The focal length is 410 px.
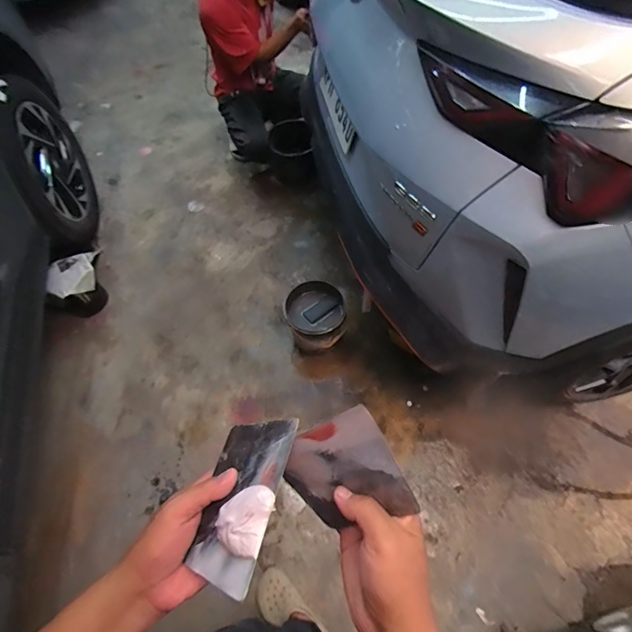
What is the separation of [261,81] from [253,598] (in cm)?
225.0

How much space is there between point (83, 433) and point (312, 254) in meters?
1.28

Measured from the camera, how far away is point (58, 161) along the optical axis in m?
1.99

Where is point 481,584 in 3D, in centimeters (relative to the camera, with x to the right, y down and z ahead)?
(51.1, 82.9, 127.8)

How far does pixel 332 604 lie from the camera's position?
129.4 cm

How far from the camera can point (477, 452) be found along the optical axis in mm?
1498

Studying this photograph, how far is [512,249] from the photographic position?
0.84 meters

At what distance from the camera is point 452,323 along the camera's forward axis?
1113 millimetres

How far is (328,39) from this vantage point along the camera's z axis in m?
1.37

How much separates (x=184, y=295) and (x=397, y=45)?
52.30 inches

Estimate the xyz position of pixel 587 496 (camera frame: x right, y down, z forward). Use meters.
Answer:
(0.913, 0.608, 1.395)

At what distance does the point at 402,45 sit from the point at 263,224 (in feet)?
3.82

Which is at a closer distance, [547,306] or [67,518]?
[547,306]

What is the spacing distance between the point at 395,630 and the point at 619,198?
2.400ft

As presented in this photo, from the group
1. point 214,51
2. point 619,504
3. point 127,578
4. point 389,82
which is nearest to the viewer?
point 127,578

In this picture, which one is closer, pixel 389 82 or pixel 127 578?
pixel 127 578

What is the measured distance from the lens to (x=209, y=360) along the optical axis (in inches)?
71.68

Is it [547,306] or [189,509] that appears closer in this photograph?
[189,509]

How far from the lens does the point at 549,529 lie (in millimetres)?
1394

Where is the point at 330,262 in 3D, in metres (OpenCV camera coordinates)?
(0.071, -0.268, 2.078)

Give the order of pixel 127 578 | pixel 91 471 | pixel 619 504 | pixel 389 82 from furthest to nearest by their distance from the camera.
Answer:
pixel 91 471, pixel 619 504, pixel 389 82, pixel 127 578

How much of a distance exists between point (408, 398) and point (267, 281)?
827 millimetres

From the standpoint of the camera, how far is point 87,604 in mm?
349
